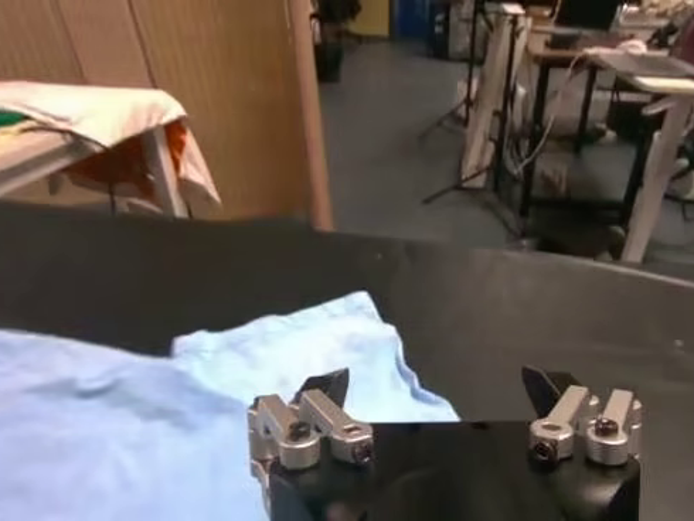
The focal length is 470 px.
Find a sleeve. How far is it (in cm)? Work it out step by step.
Position in the image: (292, 347)
Endpoints: (172, 356), (404, 356)
Span in pixels = 404 − 172 = 232 px
Real span ≈ 17.7 cm
Depth = focal length × real span / span in pixels = 470 × 17.7 / 232 = 35.9 cm
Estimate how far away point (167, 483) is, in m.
0.275
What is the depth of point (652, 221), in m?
1.559
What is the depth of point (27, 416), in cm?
31.2
